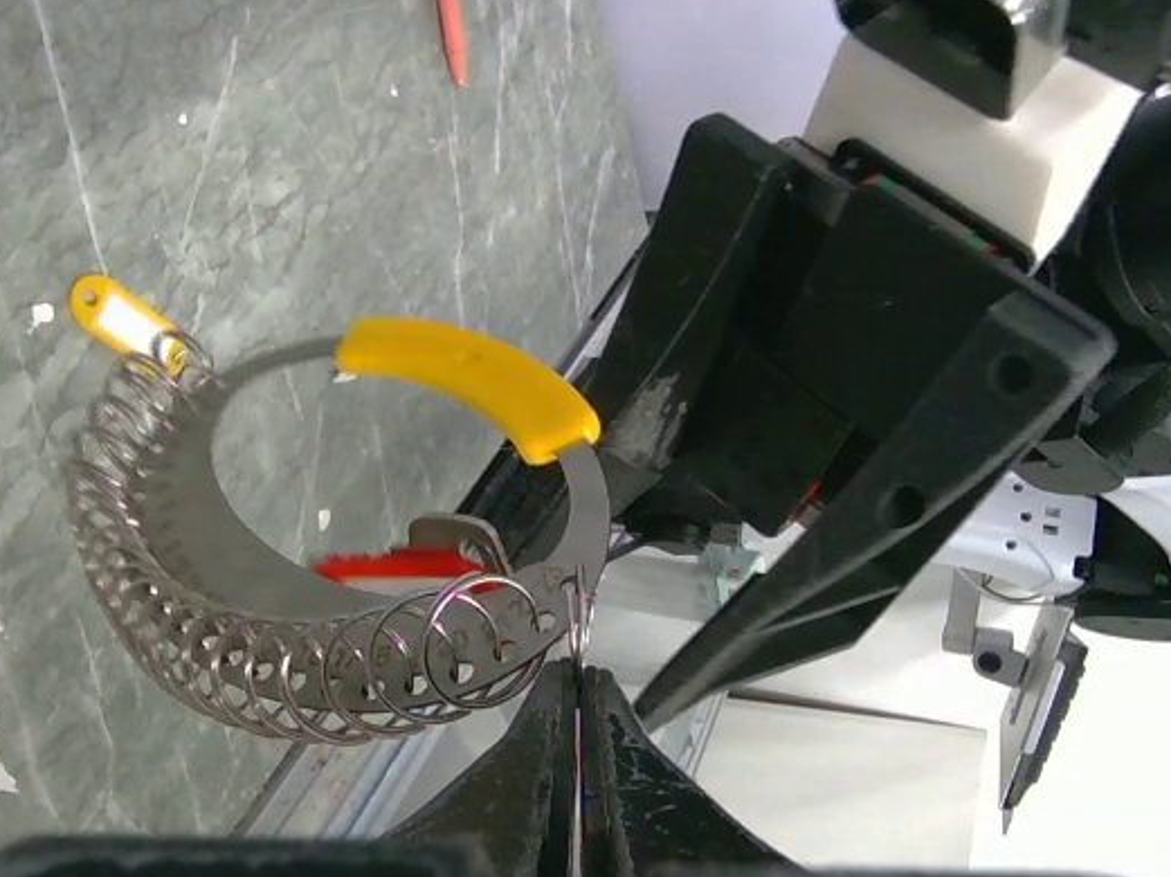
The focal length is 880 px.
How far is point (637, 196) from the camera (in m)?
0.705
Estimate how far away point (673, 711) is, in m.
0.200
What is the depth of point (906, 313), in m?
0.179
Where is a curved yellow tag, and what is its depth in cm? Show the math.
Pixel: (109, 309)
Edge pixels: (73, 285), (184, 366)
Size in pixels = √((184 - 73)² + (366 - 285)²) = 137 px
True size ≈ 4.7 cm
Depth = focal length · true size / size in pixels = 880 · 4.7 / 137 = 30.2 cm
